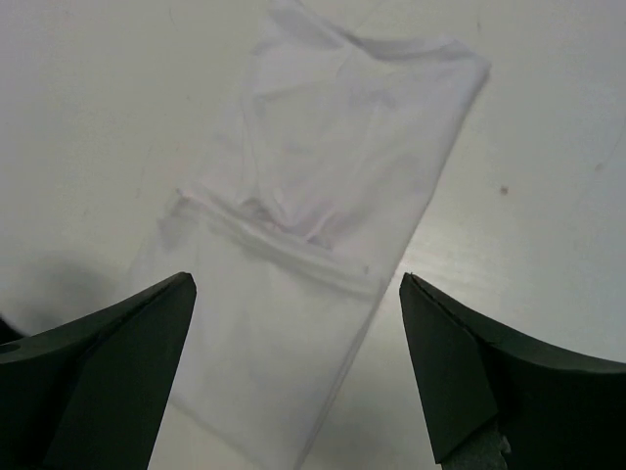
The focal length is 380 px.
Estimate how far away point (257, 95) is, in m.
0.384
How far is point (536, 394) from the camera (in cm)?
6.1
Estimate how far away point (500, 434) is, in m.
0.073
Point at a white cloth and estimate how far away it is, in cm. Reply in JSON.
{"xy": [291, 229], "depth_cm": 34.6}
